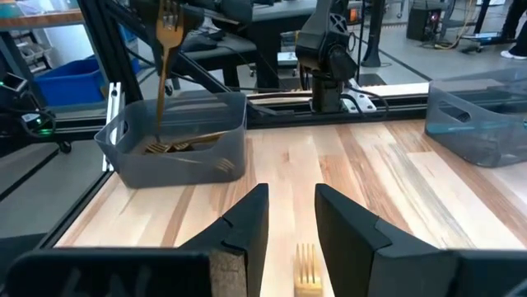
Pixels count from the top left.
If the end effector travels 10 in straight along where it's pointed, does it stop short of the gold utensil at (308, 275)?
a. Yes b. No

b.

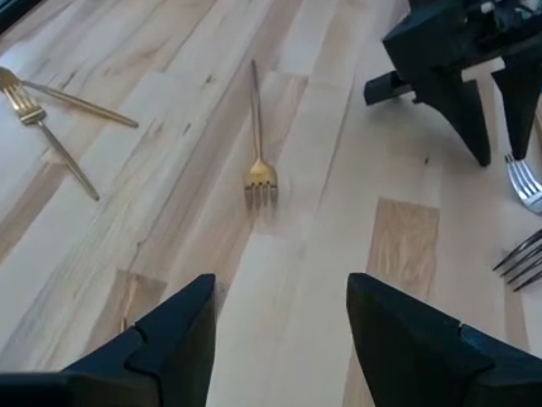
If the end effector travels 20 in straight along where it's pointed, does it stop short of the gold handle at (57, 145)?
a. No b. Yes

a.

